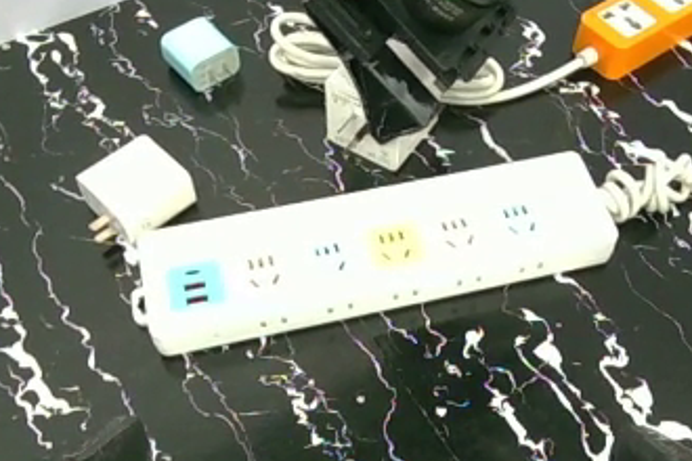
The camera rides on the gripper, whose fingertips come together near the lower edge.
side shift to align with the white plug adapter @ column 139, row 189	164 millimetres to the left.
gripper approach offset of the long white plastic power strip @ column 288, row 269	281 millimetres.
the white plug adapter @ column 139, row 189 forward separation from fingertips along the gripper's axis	338 millimetres.
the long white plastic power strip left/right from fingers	63 millimetres to the left.
